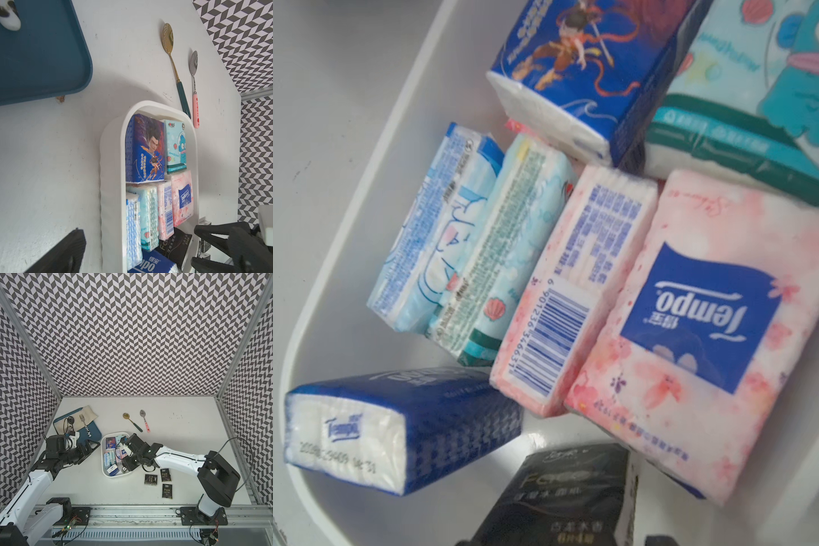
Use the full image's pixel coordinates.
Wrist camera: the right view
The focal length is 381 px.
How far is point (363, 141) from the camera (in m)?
0.221
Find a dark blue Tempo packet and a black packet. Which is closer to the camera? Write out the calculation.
Dark blue Tempo packet: pixel (402, 433), depth ≈ 10.3 cm
Black packet: pixel (561, 491), depth ≈ 12.6 cm
Comparison: 10.3 < 12.6
Closer: dark blue Tempo packet
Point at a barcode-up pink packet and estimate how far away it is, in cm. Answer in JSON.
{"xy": [573, 297], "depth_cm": 11.3}
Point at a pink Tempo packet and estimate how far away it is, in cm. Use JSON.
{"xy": [709, 333], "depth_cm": 9.6}
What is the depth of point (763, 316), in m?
0.092
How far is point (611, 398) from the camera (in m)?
0.103
